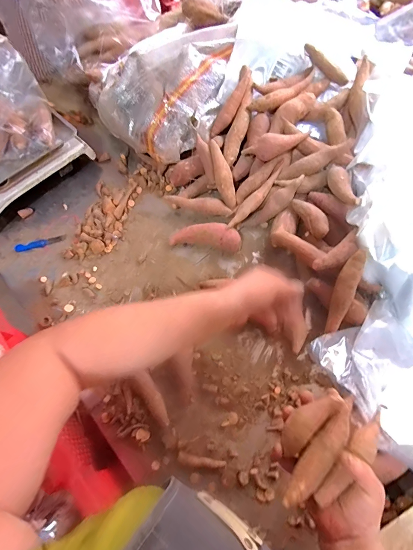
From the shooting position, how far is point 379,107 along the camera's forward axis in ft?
2.032

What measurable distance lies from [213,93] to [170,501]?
0.729 m

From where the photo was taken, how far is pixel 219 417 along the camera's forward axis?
537 millimetres

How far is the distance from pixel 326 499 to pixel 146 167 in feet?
2.311

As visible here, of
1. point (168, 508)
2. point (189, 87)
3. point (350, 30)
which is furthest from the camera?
point (350, 30)

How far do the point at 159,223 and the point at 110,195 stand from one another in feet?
0.436

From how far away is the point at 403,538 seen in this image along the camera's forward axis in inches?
15.54

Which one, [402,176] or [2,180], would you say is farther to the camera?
[2,180]

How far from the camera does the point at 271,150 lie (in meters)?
0.639

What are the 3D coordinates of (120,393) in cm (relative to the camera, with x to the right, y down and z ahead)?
(-15.2, 21.2, 54.9)

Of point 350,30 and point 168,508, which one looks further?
point 350,30

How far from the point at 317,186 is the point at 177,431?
0.553m

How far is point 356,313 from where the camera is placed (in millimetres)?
559

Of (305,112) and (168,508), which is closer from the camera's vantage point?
(168,508)

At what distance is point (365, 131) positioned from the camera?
0.626 m

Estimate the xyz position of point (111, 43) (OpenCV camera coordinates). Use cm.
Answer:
(-24.6, -59.8, 79.7)

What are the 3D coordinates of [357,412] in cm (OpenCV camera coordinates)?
(23.3, 21.2, 47.5)

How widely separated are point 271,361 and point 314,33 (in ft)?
2.441

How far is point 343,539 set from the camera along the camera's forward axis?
0.327m

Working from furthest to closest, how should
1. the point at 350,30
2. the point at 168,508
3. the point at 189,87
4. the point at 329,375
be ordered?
the point at 350,30 > the point at 189,87 > the point at 329,375 > the point at 168,508

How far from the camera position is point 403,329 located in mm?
548

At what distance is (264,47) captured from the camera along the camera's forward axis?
682 millimetres

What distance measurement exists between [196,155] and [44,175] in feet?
1.114
